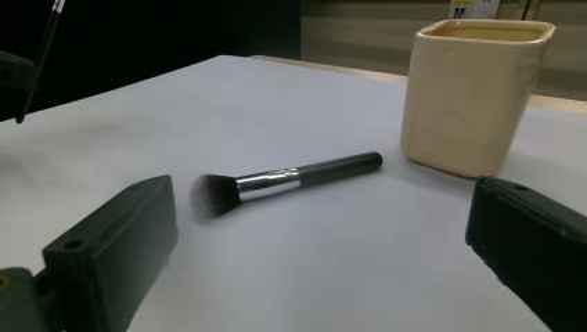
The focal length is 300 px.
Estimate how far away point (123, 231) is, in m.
0.060
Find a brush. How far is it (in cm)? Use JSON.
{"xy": [219, 192], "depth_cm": 22.6}
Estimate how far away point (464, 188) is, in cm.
23.7
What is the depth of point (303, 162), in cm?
28.7
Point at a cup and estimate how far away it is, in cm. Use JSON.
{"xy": [475, 60], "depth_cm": 19.9}
